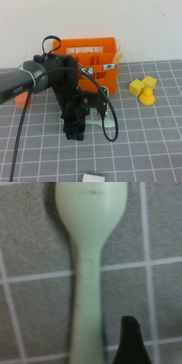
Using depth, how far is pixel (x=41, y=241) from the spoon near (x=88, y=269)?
2.9 cm

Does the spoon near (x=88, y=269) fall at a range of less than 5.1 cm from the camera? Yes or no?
no

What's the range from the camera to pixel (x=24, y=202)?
11.6 cm

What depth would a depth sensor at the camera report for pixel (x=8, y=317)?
13.0 cm

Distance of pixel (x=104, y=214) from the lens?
10.9 cm

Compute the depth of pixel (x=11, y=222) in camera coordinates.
11.8 cm

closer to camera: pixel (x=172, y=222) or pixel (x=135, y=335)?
pixel (x=135, y=335)

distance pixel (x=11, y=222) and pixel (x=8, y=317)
5.3 cm

